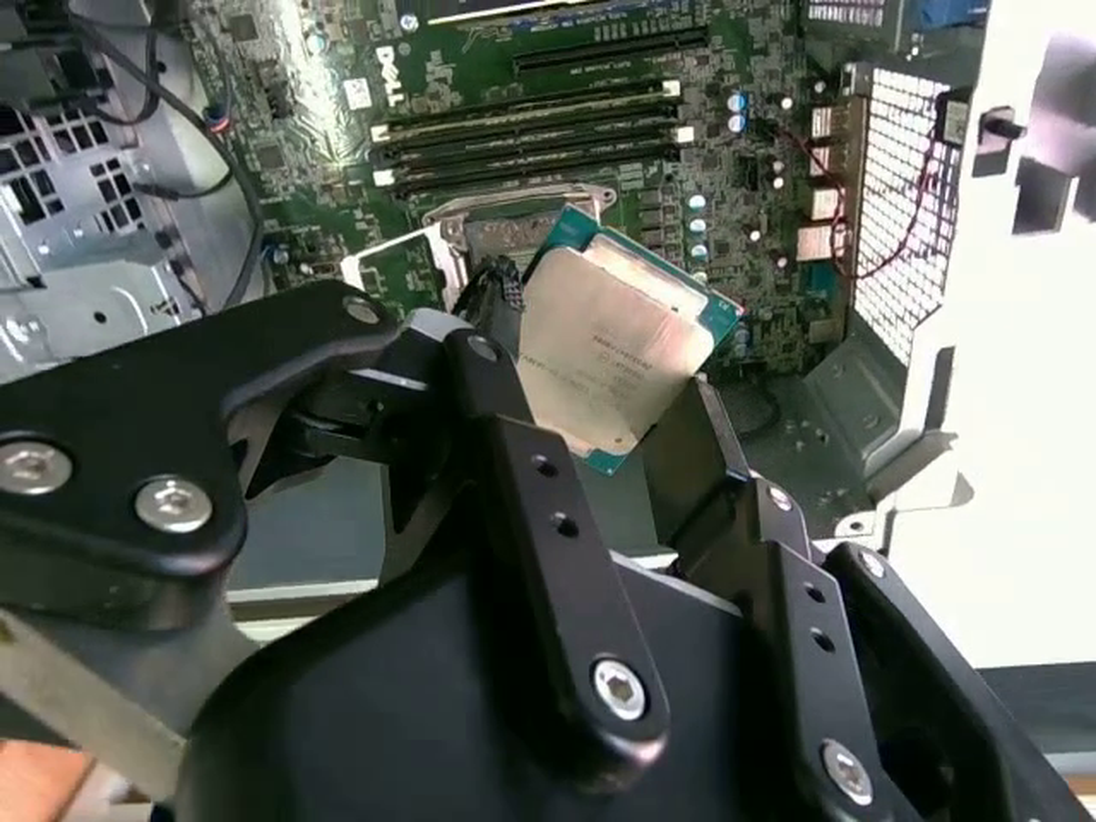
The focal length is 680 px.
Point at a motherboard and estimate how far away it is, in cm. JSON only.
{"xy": [394, 119], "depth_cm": 33.5}
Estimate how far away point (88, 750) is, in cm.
6.4
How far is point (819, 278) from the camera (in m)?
0.36
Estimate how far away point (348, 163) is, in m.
0.35
